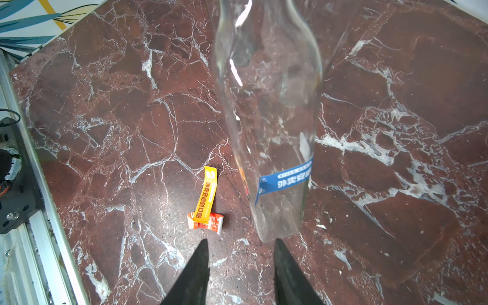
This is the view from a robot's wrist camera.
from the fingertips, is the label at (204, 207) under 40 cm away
Yes
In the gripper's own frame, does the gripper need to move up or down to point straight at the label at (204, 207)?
Down
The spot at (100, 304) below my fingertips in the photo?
Yes
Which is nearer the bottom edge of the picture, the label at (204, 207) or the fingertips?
The fingertips
